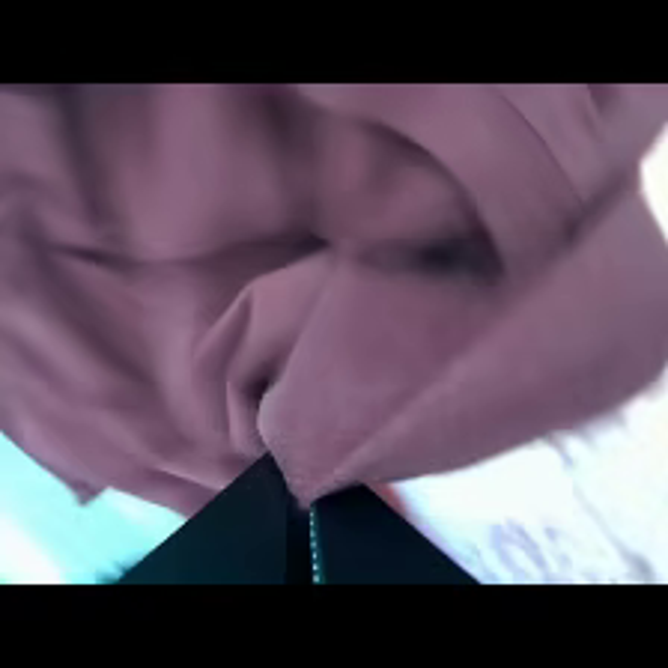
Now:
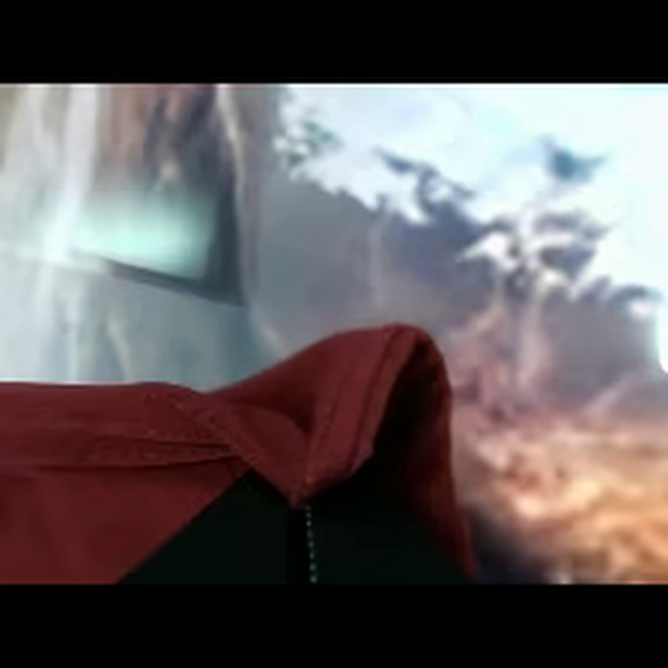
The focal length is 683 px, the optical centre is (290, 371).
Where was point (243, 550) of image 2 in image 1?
on the gripper
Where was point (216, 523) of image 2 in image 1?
on the gripper
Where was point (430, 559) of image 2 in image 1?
on the gripper
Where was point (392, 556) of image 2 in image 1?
on the gripper
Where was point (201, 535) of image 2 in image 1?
on the gripper
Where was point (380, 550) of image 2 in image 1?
on the gripper
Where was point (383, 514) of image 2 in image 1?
on the gripper
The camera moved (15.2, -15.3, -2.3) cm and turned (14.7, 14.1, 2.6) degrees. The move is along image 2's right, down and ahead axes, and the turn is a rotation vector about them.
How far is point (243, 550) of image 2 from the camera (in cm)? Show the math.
Same point in image 1: it moves with the camera, so can't triangulate
Depth by eye ~ 10.6 cm
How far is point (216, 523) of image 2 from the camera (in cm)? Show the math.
Same point in image 1: it moves with the camera, so can't triangulate
Depth by eye ~ 11.5 cm
